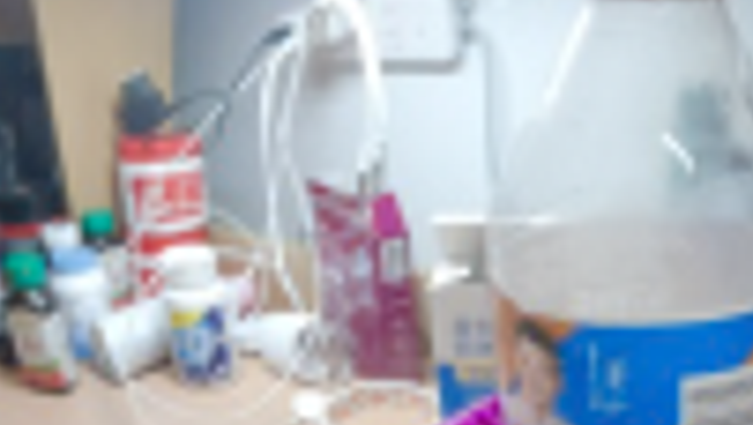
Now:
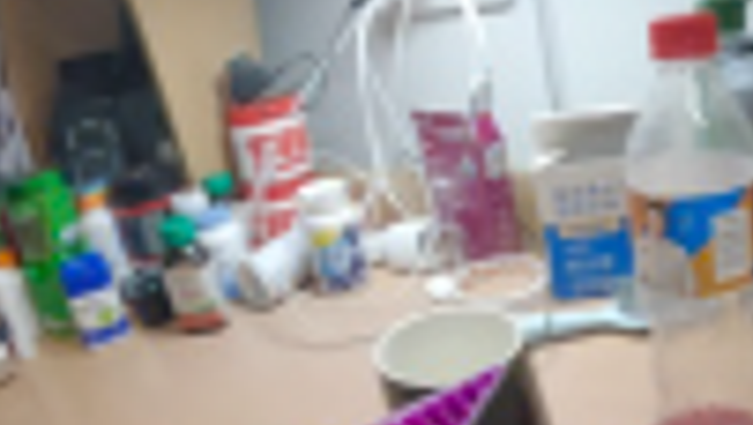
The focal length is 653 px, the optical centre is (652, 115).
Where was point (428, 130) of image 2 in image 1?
[324, 206]
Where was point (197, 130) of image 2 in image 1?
[86, 154]
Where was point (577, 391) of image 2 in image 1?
out of view
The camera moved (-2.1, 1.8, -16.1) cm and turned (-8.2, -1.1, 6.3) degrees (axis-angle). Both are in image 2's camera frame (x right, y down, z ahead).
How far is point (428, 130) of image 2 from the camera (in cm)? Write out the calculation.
Match in image 1: (324, 206)
Lens distortion: too large to triangulate
Depth ≈ 64.8 cm
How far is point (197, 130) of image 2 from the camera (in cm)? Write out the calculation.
Match in image 1: (86, 154)
Lens distortion: too large to triangulate
Depth ≈ 65.4 cm
